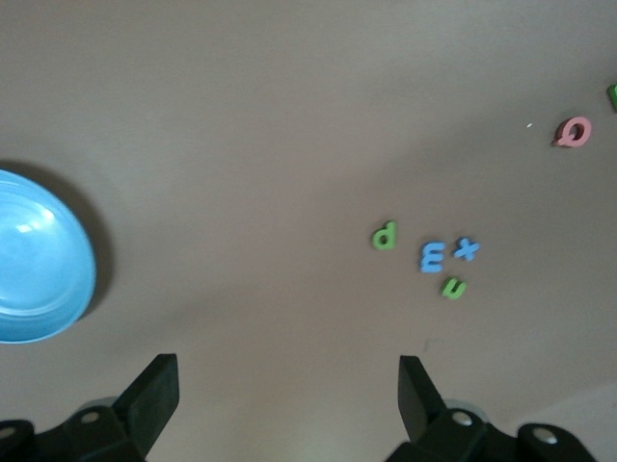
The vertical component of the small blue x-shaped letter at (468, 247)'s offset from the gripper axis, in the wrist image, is 2.2 centimeters up.
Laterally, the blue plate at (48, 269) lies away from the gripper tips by 28.4 centimeters to the left.
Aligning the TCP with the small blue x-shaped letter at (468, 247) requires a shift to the right.
